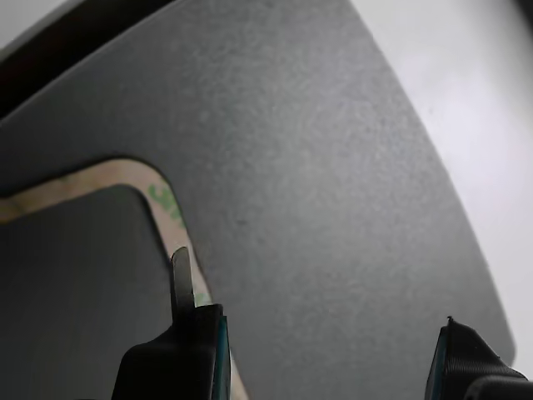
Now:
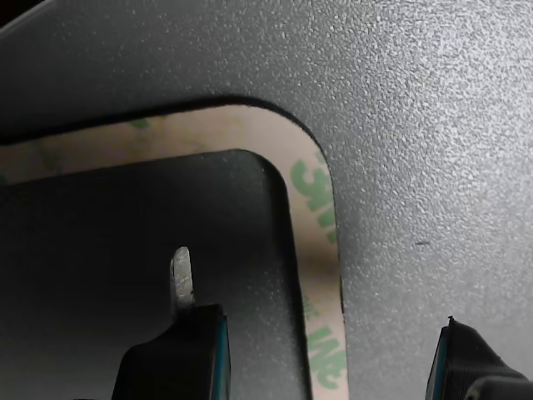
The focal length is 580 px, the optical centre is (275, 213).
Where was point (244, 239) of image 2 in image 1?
[133, 238]
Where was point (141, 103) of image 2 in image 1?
[62, 168]
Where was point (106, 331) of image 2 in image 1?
[65, 315]
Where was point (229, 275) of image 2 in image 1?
[129, 263]
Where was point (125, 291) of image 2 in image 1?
[72, 285]
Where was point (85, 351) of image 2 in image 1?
[54, 333]
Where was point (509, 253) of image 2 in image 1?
[308, 219]
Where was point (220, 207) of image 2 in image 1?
[115, 220]
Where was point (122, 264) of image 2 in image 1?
[67, 267]
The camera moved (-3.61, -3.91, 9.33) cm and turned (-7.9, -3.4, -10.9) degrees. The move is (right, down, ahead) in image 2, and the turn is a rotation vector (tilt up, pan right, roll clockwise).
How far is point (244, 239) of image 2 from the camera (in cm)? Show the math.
In image 1: (133, 238)
Lens distortion: small
With the camera's turn undone = (133, 238) rotated by (7.9, 3.4, 10.9) degrees = (173, 135)
Shift in y = 135 - 239 = -104 px
Pixels from centre = 135 - 213 = -78 px
Depth = (focal length * move down - pixels from centre * move ahead) / shift = (580 * (-3.91) - (-78) * 9.33) / (-104) = (-2267.8 - (-727.74)) / (-104) = -1540.06 / (-104) = 14.8 cm
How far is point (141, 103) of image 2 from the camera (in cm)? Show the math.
In image 1: (62, 168)
Lens distortion: too large to triangulate
Depth ≈ 13.1 cm
